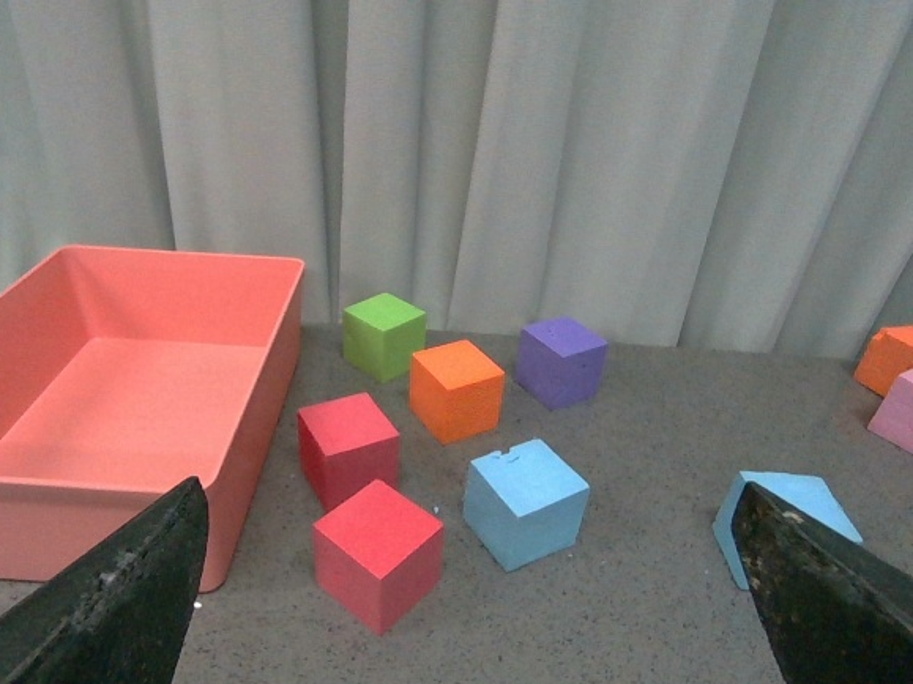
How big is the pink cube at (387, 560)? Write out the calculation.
Real size ≈ 8.3 cm
Endpoints: (336, 509), (424, 597)
Size in the image = √((424 − 336)² + (597 − 509)²) = 124 px
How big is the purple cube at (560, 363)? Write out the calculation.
Real size ≈ 9.4 cm
Endpoints: (555, 409), (566, 317)
Size in the image = √((566 − 555)² + (409 − 317)²) = 93 px
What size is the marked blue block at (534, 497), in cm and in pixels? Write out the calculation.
Real size ≈ 8.9 cm
Endpoints: (468, 524), (582, 478)
Size in the image = √((582 − 468)² + (524 − 478)²) = 123 px
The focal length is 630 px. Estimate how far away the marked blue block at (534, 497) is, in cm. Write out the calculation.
Depth = focal length × real size / size in the image = 630 × 8.9 / 123 = 45.6 cm
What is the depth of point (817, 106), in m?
0.581
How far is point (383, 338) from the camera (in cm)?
59.9
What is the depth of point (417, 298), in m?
0.719
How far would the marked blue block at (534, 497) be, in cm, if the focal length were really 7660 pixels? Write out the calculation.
Depth = focal length × real size / size in the image = 7660 × 8.9 / 123 = 554.3 cm
